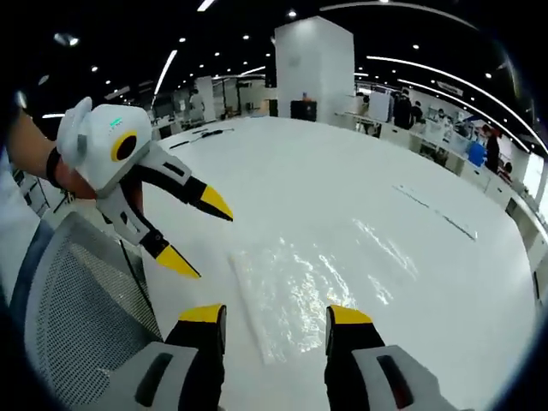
Input: Is the white column at (312,63) less than 1 m away from where the picture was taken?
Output: no
Input: How far away from the viewer does point (269,210) sit, in meters? No need to be exact.
Output: 0.3 m
Input: From the white column at (312,63), how far is point (276,253), in meters? No need to be exact.
Output: 2.8 m
Input: Not the pixel distance, the real one: how far is point (200,121) from point (332,114), in meters? No need to be exact.
Output: 4.3 m
Input: Seen from the camera, which is farther off, point (195,74) or point (372,131)?
Output: point (195,74)
Input: how far away is point (276,253) from the camera in this shot
Report lengths in meters. No need to be exact.
Output: 0.3 m
Input: Need depth of point (200,121) from the camera. Report lengths in meters. No need to be exact.
Output: 4.8 m
Input: Looking from the camera, how much further away is point (246,70) than point (332,114), in meters? No need to be exact.
Output: 2.4 m
